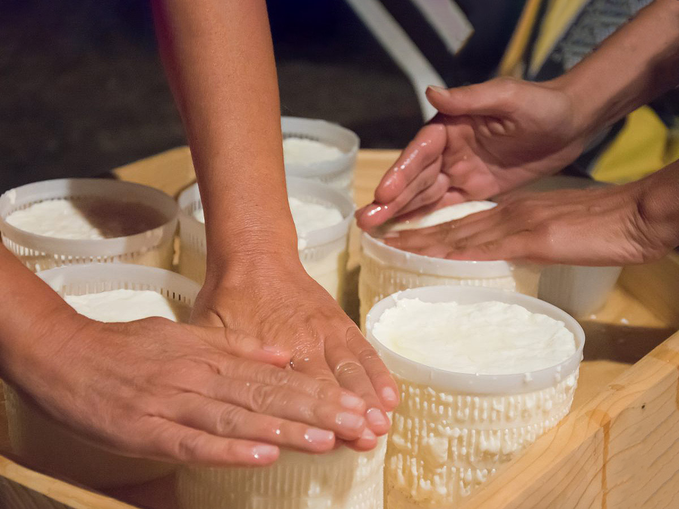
What would you say the width of the plastic strainer basket at (55, 436) is in mm? A rough figure will do. Tell me briefly.
111 millimetres wide.

Give an estimate of the overall length of the white ricotta cheese at (475, 336). I need it in mm. A rough figure will do. Tell me briefly.
Probably 106 millimetres.

which is deeper the white ricotta cheese at (475, 336) or the perforated plastic basket at (329, 137)
Answer in a sentence.
The perforated plastic basket lies farther out.

Distance from the plastic strainer basket at (55, 436) to the perforated plastic basket at (329, 137) in mm? A rough figure will do. Tell me briefly.
Roughly 427 millimetres in a straight line.

please estimate depth for the plastic strainer basket at (55, 436)
I need it in mm. A rough figure will do. Tell me briefly.
Looks like 597 millimetres.

